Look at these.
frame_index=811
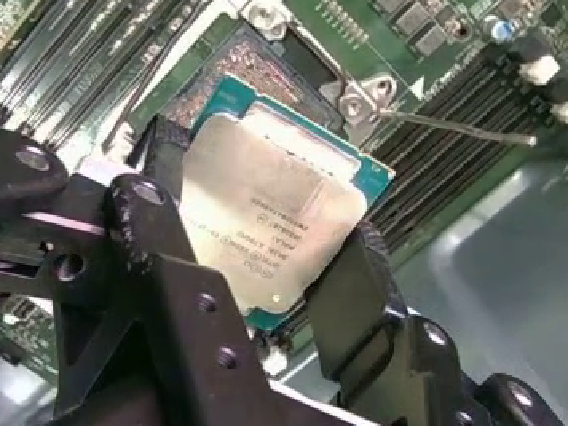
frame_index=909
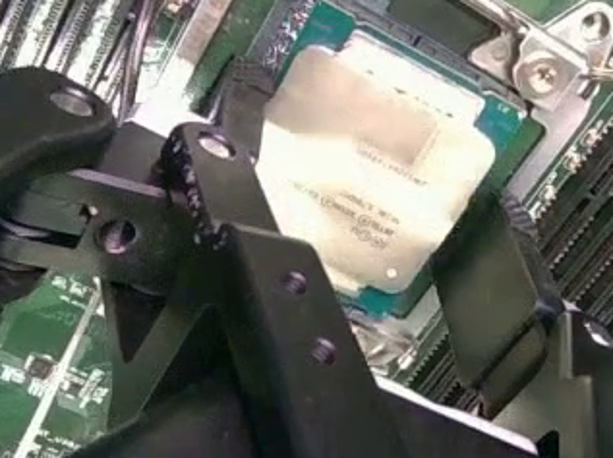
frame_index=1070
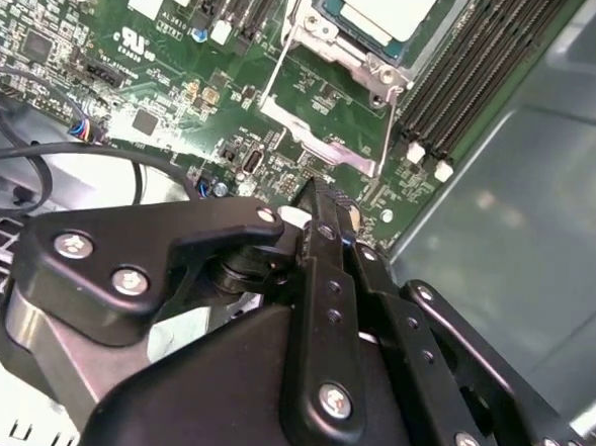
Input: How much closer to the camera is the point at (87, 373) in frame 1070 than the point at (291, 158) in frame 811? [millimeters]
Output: 79 millimeters
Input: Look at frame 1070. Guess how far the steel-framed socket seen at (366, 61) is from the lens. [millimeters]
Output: 206 millimeters
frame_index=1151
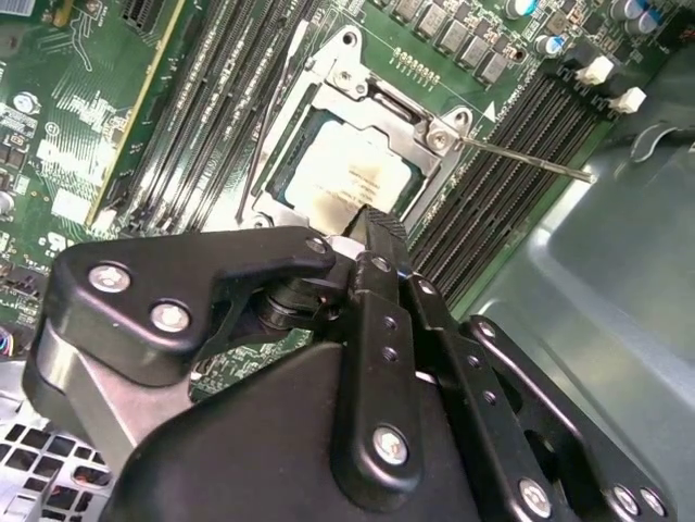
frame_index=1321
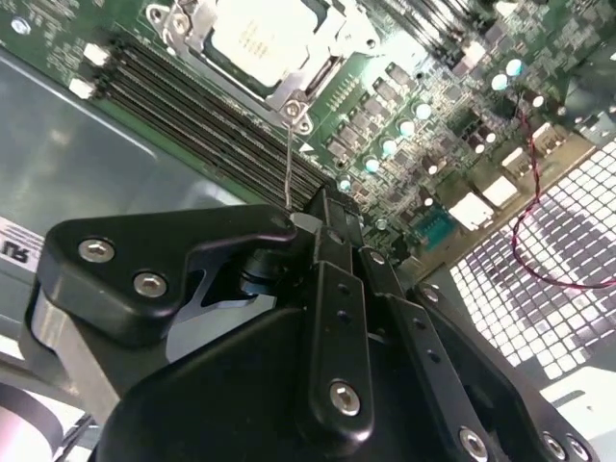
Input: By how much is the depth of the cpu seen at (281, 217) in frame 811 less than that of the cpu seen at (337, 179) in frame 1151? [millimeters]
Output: 33 millimeters
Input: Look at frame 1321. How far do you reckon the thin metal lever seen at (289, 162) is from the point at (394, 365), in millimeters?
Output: 162 millimeters
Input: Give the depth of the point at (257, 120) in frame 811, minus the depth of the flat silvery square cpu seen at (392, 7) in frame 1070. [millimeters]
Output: -54 millimeters
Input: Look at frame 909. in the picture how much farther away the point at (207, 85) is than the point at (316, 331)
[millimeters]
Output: 65 millimeters
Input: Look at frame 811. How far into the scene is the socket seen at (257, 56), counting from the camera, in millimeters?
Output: 225 millimeters
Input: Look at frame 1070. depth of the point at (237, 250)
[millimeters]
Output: 109 millimeters
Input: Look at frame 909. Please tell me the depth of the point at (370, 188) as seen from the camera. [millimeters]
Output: 147 millimeters
